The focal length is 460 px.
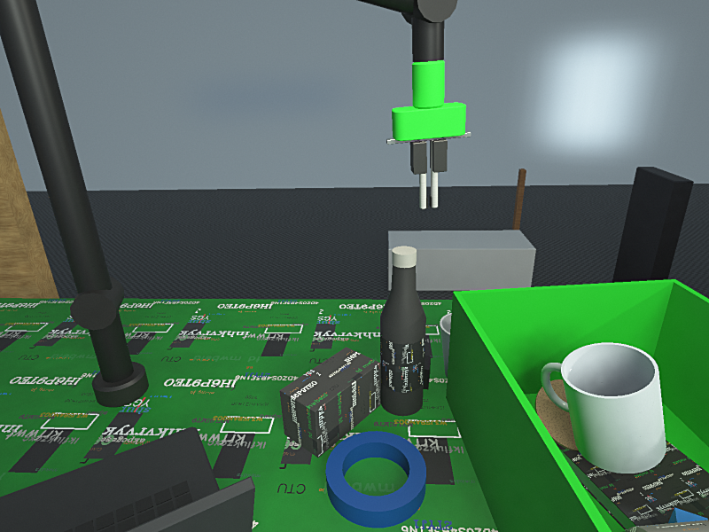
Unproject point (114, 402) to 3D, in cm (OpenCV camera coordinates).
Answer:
(-34.0, 19.3, 65.1)

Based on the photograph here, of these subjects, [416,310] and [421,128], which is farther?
[421,128]

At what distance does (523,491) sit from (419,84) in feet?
1.61

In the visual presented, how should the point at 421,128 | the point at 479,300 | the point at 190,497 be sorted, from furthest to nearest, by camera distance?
the point at 421,128
the point at 479,300
the point at 190,497

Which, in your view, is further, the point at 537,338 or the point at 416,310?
the point at 537,338

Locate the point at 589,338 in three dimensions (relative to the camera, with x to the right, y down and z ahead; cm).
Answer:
(32.2, 9.9, 62.8)

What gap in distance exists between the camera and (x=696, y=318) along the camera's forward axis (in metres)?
0.57

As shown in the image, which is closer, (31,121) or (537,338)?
(31,121)

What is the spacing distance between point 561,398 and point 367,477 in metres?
0.26

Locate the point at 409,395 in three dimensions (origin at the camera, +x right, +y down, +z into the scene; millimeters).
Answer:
(74, 174, 615)

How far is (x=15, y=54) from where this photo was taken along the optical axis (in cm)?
48.7

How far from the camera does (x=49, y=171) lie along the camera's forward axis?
0.54 metres

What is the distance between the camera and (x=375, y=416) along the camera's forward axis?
2.062ft

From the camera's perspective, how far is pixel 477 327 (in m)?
0.51

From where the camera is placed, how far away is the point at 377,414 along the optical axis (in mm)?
632

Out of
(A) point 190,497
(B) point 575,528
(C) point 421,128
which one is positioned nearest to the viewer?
(B) point 575,528

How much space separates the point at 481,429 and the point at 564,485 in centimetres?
18.1

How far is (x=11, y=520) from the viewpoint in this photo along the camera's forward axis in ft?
1.57

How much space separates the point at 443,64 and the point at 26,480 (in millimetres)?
728

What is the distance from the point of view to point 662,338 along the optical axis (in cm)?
62.9

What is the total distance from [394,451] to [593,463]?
8.53 inches

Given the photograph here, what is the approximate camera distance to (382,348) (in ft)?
1.99

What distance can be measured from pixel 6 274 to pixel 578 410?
155.6cm
